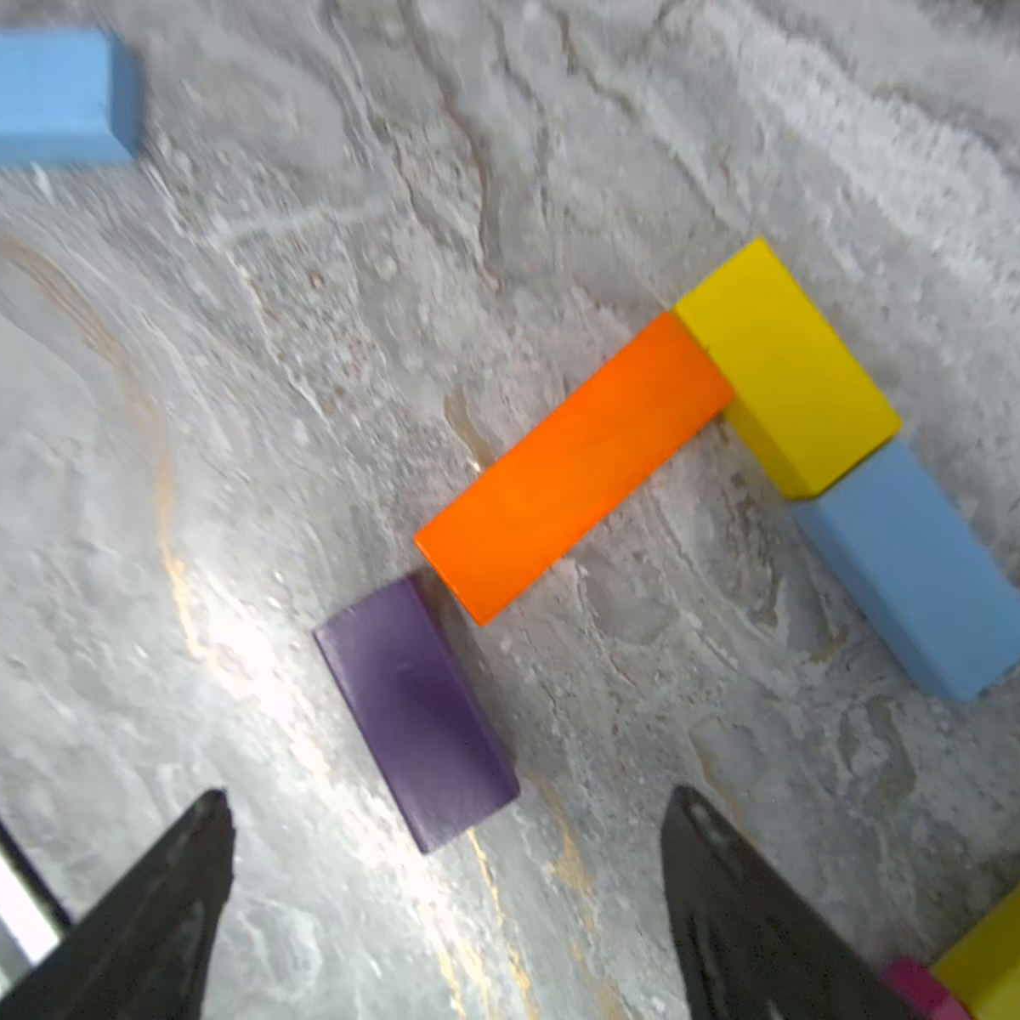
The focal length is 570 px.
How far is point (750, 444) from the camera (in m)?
0.163
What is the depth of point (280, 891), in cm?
15.8
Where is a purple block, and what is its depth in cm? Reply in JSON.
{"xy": [413, 705], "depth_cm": 14.7}
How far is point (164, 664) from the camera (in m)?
0.162
